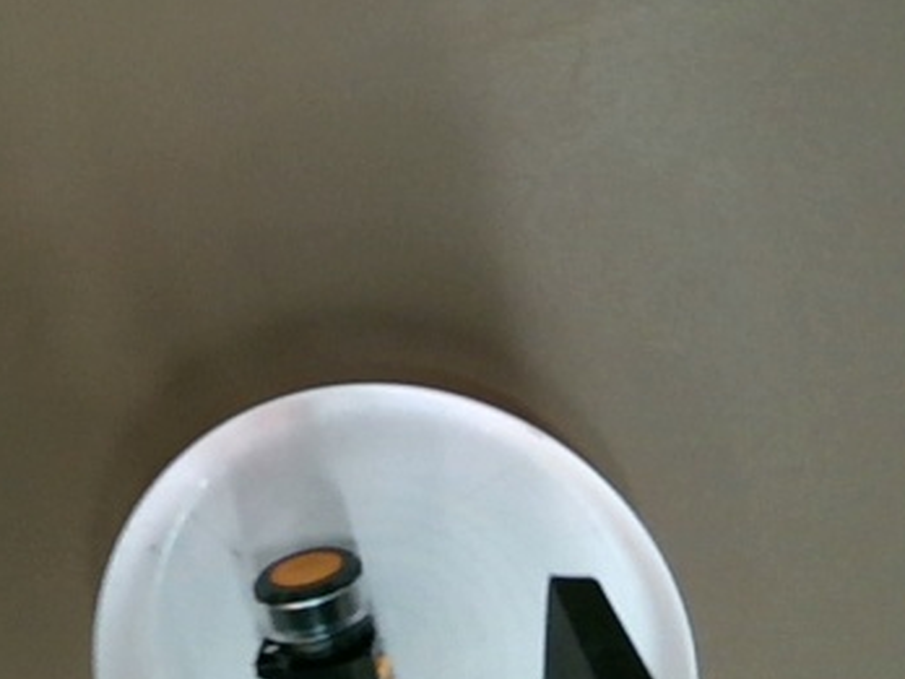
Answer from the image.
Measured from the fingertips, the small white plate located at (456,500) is 159 millimeters away.
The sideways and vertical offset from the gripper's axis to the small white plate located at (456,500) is 53 millimeters right and 40 millimeters down.
